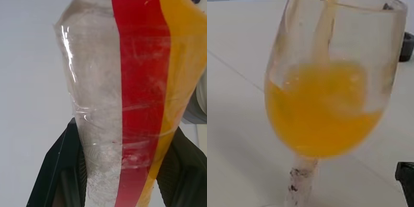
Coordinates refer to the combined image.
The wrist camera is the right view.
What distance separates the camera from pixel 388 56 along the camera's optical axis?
0.188m

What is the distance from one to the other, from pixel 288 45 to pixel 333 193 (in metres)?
0.172

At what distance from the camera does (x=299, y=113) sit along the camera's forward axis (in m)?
0.187

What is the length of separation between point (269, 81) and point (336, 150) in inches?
1.93

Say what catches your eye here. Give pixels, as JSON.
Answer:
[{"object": "glass", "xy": [329, 101]}]

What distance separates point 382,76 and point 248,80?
1.006 ft

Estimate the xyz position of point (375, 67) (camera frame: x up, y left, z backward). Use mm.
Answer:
(16, -29, -184)

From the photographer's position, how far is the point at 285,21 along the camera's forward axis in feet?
0.610

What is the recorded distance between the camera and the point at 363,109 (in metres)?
0.189

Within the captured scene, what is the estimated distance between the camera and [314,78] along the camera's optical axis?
0.180 meters

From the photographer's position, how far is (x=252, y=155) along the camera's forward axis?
33.8 centimetres

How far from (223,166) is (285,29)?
0.169 m

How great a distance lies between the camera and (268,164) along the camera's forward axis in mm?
332

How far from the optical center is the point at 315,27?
174 millimetres

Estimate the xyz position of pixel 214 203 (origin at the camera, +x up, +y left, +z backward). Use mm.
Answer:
(-77, 73, -276)
